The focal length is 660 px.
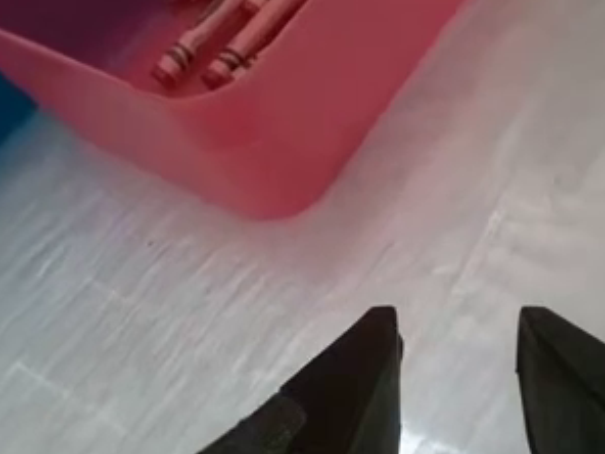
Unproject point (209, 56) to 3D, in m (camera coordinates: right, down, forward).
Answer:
(-0.034, -0.064, 0.256)

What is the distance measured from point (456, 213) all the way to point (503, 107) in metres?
0.044

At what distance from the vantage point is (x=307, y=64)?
169mm

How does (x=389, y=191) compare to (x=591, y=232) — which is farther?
(x=389, y=191)

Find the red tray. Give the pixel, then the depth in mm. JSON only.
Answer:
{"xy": [350, 76], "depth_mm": 191}

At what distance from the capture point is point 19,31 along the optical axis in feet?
0.783

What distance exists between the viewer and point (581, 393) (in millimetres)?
73

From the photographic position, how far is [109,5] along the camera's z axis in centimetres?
26.4

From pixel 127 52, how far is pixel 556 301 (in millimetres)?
190

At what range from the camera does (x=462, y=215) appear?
0.194 m

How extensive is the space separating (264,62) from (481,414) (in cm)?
10.0

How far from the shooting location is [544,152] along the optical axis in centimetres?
19.8

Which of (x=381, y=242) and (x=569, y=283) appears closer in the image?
(x=569, y=283)

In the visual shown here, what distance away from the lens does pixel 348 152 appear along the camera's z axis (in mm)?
212

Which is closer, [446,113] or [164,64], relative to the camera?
[446,113]

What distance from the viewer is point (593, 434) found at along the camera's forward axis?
7.0 cm

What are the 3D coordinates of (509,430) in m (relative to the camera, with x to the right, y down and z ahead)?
(0.051, 0.050, 0.158)

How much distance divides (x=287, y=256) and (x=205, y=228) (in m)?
0.031
